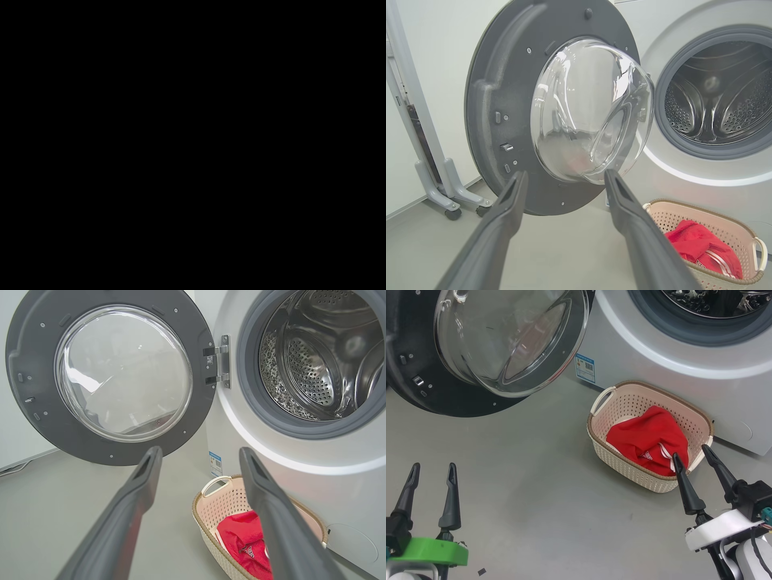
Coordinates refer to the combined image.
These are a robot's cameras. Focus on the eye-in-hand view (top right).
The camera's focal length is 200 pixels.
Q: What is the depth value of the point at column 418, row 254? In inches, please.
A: The distance from the camera to the point at column 418, row 254 is 19.4 in.
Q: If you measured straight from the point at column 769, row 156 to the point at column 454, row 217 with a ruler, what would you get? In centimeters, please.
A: Straight-line distance, the point at column 769, row 156 to the point at column 454, row 217: 95.0 cm.
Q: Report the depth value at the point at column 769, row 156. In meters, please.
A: From the viewpoint of this photo, the point at column 769, row 156 is 0.522 m away.
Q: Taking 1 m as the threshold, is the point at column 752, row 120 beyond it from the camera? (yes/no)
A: no
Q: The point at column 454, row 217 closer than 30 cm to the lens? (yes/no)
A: no
